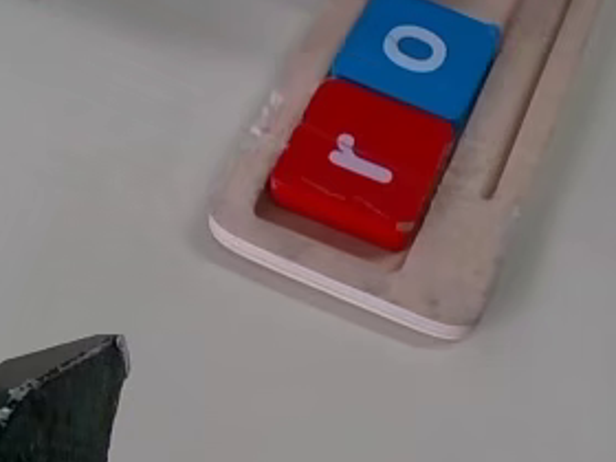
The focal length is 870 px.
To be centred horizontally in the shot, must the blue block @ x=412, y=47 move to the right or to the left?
left
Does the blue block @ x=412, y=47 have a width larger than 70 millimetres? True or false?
false
